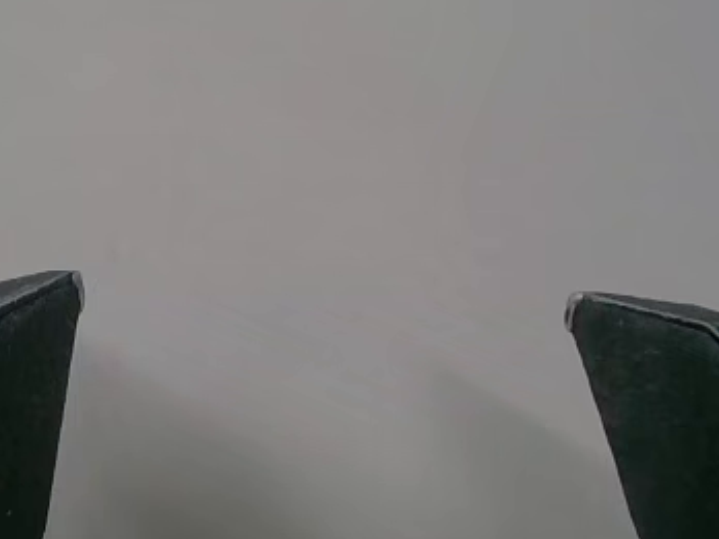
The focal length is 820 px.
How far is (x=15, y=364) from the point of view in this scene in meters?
0.072

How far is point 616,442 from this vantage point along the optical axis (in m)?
0.096

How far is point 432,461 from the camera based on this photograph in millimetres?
126

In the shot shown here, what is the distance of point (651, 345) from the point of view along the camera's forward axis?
8.6cm

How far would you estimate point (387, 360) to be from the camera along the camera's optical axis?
0.136 m

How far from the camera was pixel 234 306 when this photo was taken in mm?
134

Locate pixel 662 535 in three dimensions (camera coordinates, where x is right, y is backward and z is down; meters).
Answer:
(0.031, -0.087, 0.027)

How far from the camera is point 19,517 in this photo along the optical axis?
7.3cm

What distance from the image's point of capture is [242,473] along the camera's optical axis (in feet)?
0.378

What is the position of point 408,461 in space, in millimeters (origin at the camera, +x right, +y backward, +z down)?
(7, -125, 29)

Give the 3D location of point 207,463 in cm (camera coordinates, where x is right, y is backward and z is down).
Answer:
(-2.2, -11.4, 2.8)

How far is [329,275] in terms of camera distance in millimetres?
144
